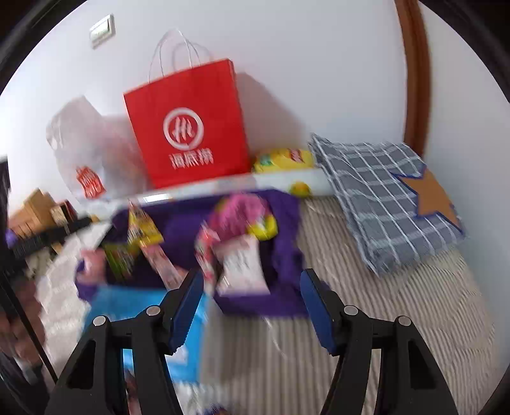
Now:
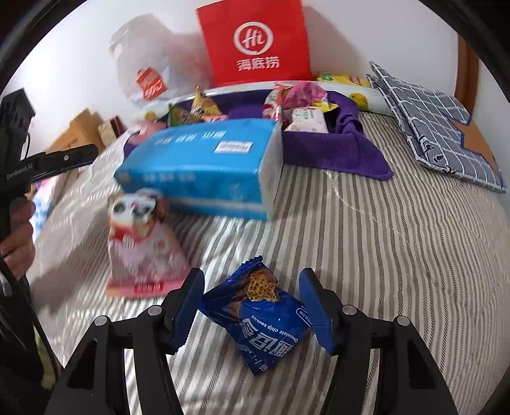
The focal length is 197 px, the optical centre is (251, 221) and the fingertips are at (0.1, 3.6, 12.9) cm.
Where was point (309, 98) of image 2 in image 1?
[244, 220]
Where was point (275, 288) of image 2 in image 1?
out of view
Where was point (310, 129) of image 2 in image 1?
[245, 284]
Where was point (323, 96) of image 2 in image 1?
[258, 214]
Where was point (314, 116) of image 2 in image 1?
[248, 263]
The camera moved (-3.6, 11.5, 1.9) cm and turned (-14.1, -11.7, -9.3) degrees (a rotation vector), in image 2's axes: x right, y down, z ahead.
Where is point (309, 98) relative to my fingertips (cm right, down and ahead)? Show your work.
Same point in image 1: (244, 220)
Lens distortion: too large to triangulate
Estimated depth ≈ 23.2 cm
Right of the camera ≈ 8.3 cm
Down from the camera ≈ -17.6 cm
Offset = (right, down, depth) − fingertips = (8.3, -17.6, 23.2) − (0.1, 3.6, 12.9) = (8.2, -21.2, 10.3) cm
Between the fingers? no
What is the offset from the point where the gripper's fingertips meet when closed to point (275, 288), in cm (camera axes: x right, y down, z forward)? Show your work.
Same point in image 1: out of view, so can't triangulate
Estimated depth ≈ 11.1 cm
Right of the camera ≈ 1.4 cm
Down from the camera ≈ 4.0 cm
Offset = (right, down, depth) − fingertips = (1.4, 4.0, 11.1) − (0.1, 3.6, 12.9) = (1.3, 0.4, -1.8) cm
Between the fingers? yes
